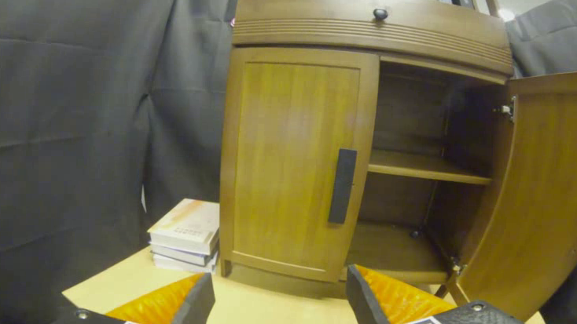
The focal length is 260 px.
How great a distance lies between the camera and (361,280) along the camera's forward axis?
109 mm

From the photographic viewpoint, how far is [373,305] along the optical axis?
8.5cm

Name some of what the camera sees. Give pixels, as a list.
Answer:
- single round knob (380, 14)

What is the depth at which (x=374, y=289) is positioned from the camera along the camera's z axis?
10.0cm

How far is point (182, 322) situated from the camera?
0.072 meters

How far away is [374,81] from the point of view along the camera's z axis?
0.278 m

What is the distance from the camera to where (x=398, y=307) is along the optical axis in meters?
0.080

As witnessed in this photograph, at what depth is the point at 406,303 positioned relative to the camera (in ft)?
0.268

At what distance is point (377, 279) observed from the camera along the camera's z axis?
4.25 inches
